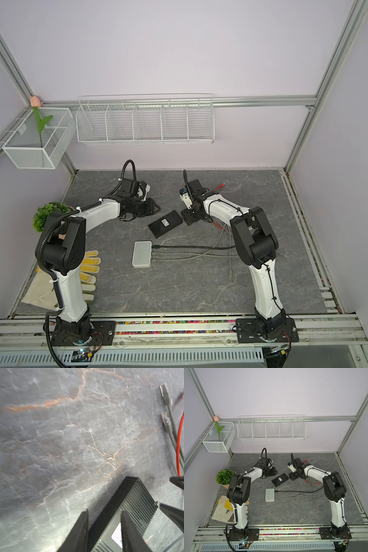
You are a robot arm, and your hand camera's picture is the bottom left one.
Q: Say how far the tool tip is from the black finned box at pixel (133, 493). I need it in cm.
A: 6.7cm
